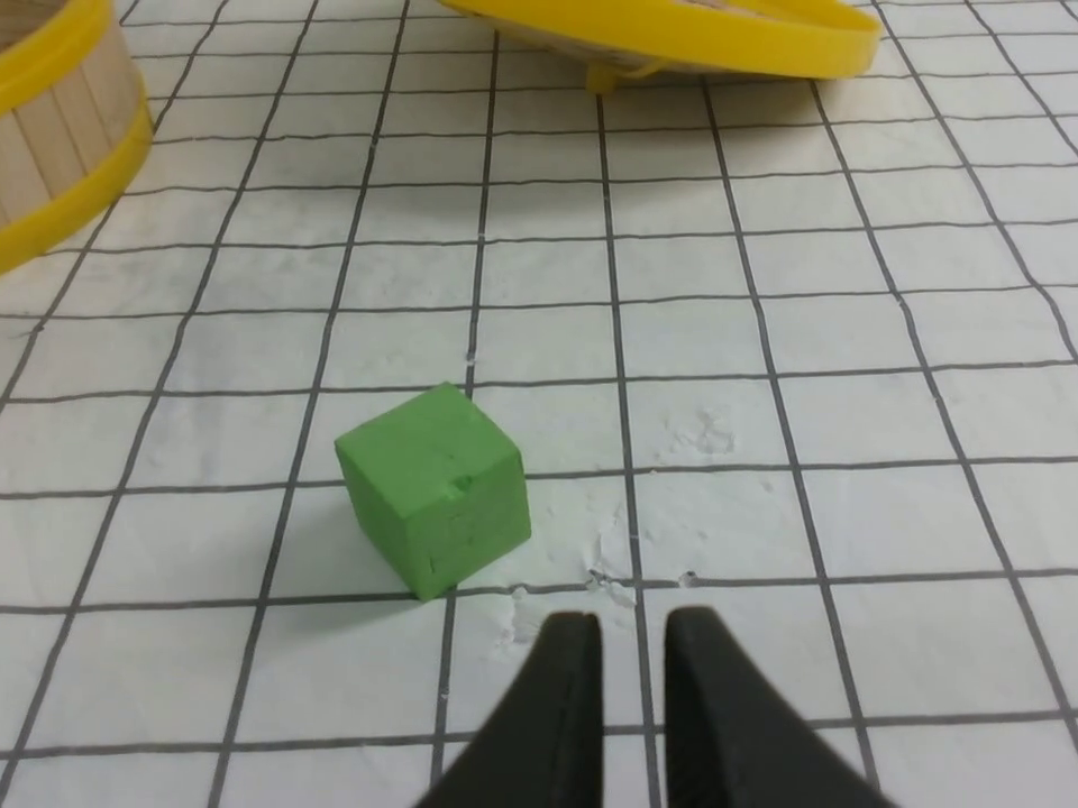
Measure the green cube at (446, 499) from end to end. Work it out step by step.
Actual span ≈ 4.7 cm
Endpoints: (389, 411), (488, 563)
Span in pixels = √((488 − 389)² + (563 − 411)²) = 181 px
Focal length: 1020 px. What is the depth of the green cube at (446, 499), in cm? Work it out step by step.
Depth = focal length × actual span / span in pixels = 1020 × 4.7 / 181 = 26.5 cm
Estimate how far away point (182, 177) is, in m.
0.41
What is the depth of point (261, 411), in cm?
31.4
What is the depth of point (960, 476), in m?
0.29
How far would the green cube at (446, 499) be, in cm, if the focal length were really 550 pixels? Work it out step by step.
Depth = focal length × actual span / span in pixels = 550 × 4.7 / 181 = 14.3 cm
